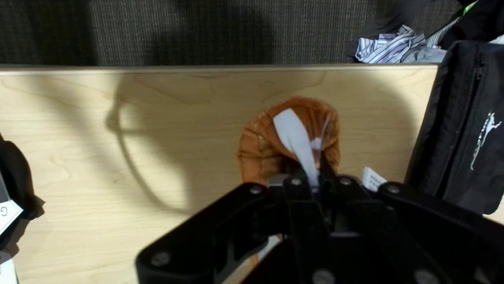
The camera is 9.7 inches above the shelf.
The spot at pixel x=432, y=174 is 0.8 inches above the shelf.
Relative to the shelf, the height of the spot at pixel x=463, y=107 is 1.1 inches.
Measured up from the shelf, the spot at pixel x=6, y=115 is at 0.0 inches.
